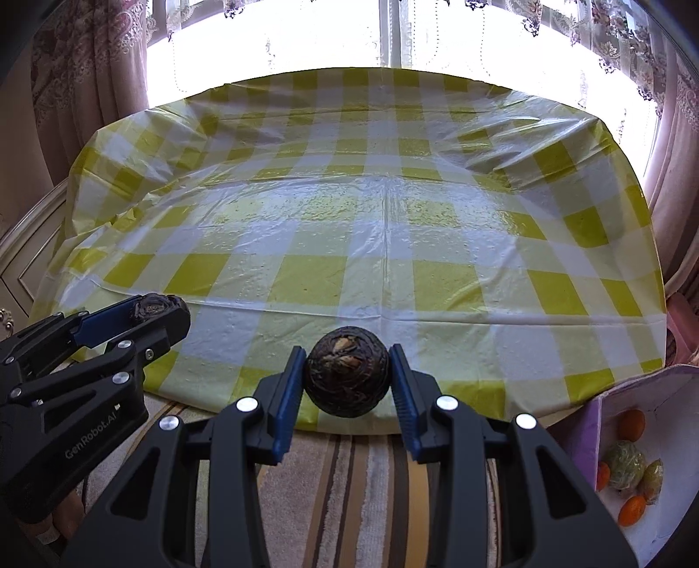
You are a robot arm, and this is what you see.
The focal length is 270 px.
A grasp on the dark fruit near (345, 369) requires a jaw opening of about 1.5in.
